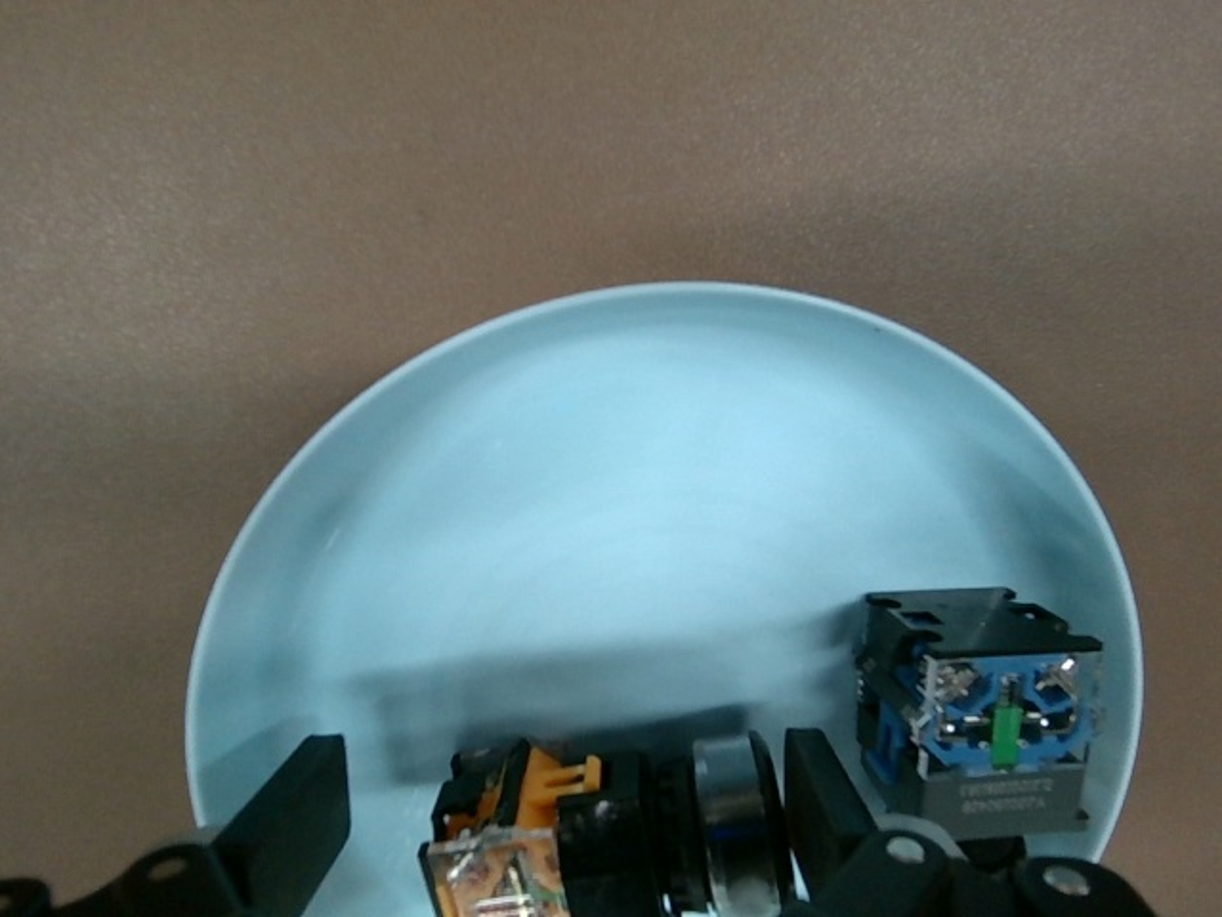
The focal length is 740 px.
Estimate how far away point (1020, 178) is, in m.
0.14
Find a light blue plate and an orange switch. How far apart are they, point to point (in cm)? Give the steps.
Light blue plate: at (632, 495), depth ≈ 14.8 cm
Orange switch: at (552, 843), depth ≈ 13.2 cm
Difference in the image plane ≈ 6.3 cm
Depth difference = 14.8 − 13.2 = 1.6 cm
Total distance = √(difference in the image plane² + depth difference²) = √(6.3² + 1.6²) = 6.5 cm
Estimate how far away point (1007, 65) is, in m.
0.14
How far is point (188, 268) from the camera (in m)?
0.14
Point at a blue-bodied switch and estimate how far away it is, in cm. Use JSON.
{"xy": [984, 715], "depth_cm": 13.2}
